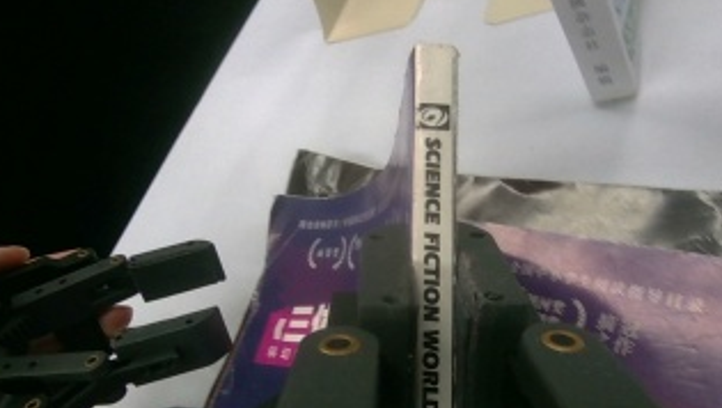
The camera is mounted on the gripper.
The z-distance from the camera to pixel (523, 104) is 22.5 centimeters.
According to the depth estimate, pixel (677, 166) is 16.7 centimeters from the camera.
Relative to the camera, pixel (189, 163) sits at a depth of 43.7 centimeters.
